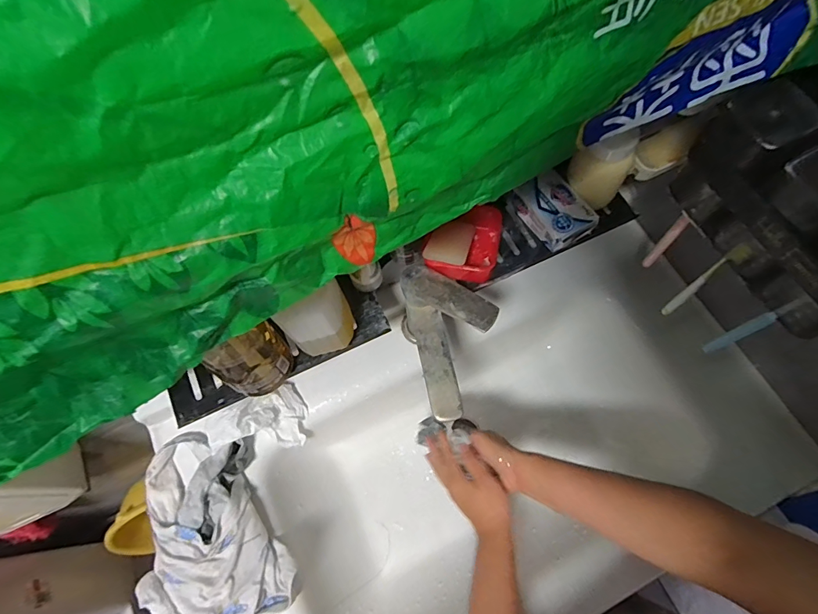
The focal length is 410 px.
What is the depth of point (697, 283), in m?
0.47
